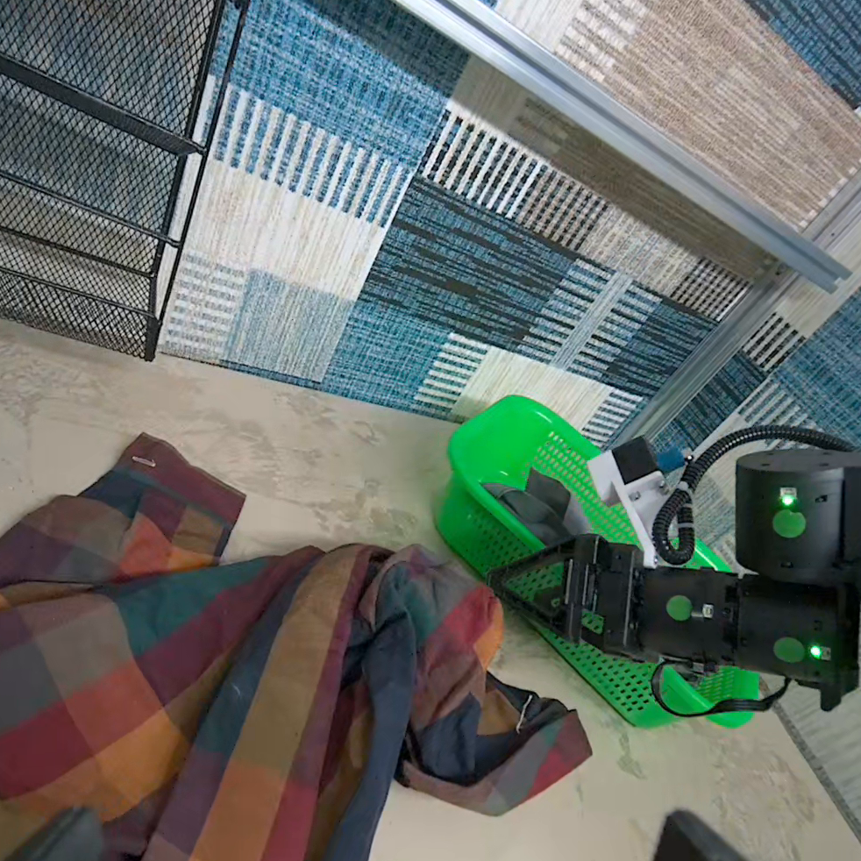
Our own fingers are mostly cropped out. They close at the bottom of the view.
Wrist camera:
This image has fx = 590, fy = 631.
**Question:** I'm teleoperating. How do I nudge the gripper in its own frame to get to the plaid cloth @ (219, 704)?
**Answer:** left by 3.6 inches, down by 6.9 inches and forward by 8.4 inches

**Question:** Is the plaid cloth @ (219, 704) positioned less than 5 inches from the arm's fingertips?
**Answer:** no

